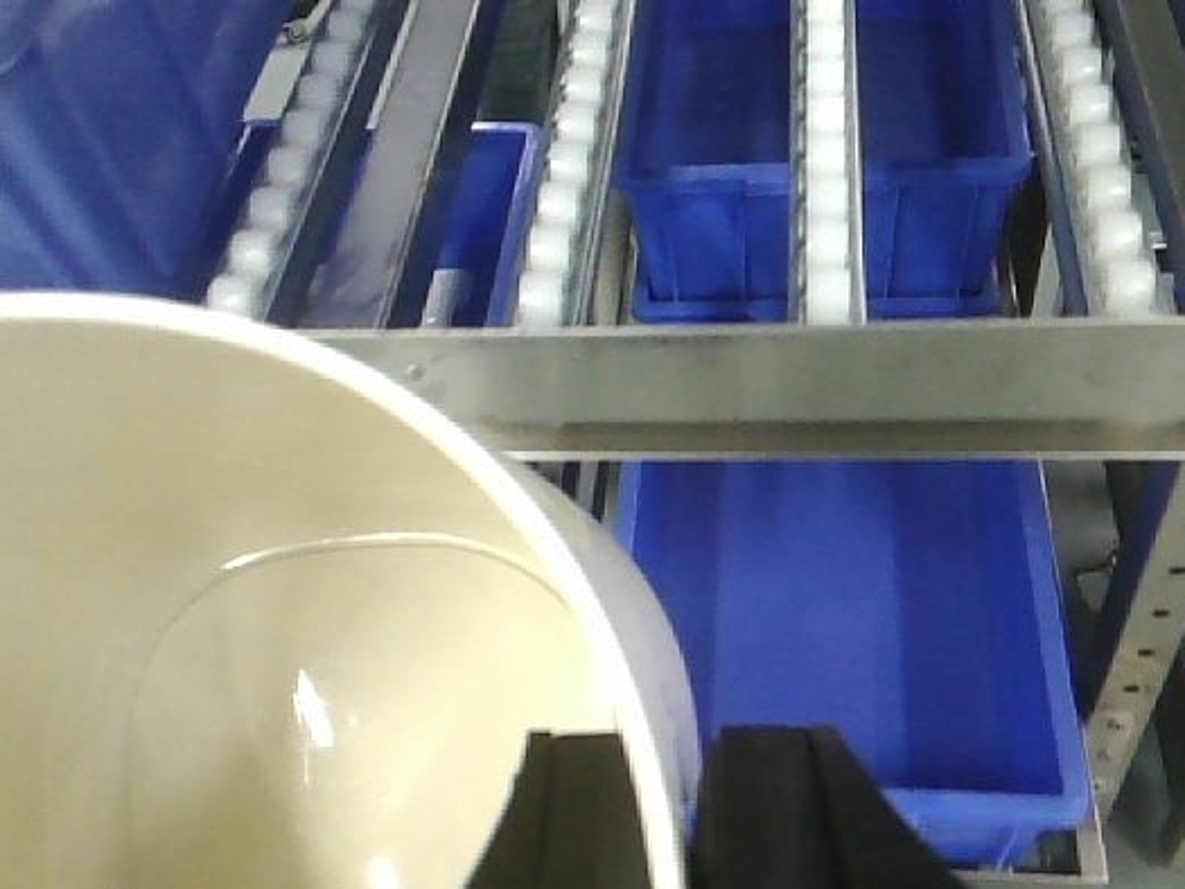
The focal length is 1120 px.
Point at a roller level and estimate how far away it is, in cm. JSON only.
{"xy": [827, 136], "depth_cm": 61.8}
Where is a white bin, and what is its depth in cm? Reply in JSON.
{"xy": [249, 743], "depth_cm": 17.6}
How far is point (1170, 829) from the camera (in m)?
1.059
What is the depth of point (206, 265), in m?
0.626
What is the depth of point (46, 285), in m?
0.520
